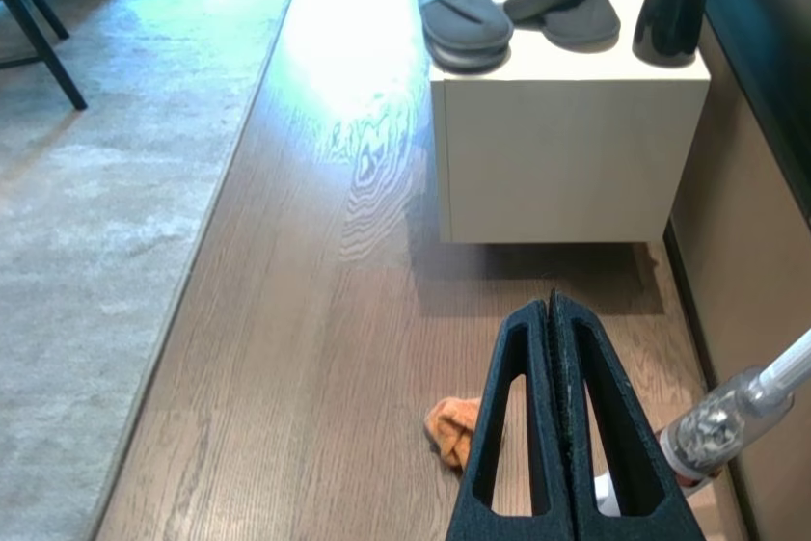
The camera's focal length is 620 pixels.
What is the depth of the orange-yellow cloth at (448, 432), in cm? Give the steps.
Actual size ≈ 9.4 cm
Endpoints: (444, 462), (454, 397)
Size in the image = √((454 - 444)² + (462 - 397)²) = 66 px
Depth = focal length × actual size / size in the image = 620 × 9.4 / 66 = 88.3 cm
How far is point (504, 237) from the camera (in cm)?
105.4
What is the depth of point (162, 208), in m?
1.241
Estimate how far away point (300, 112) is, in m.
1.462
